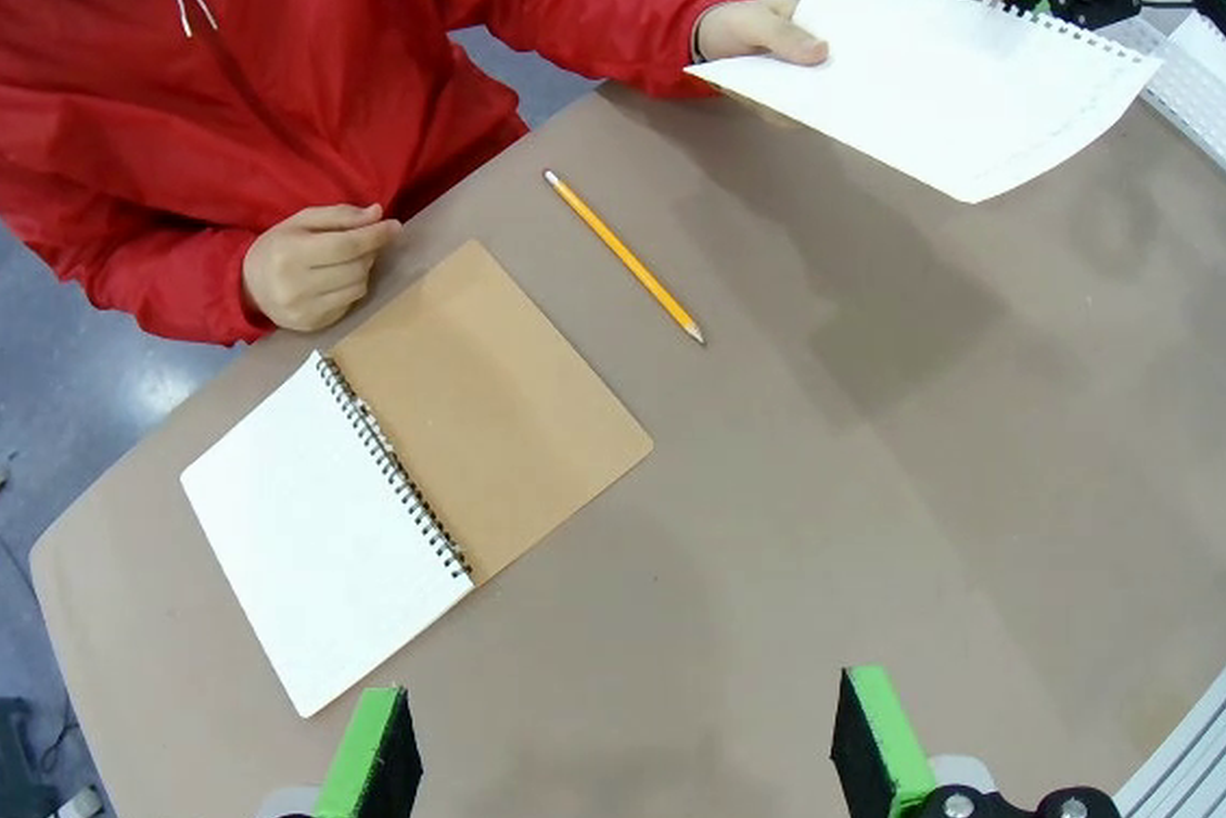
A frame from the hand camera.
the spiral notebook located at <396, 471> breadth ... 280 mm
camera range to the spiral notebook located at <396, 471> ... 490 mm
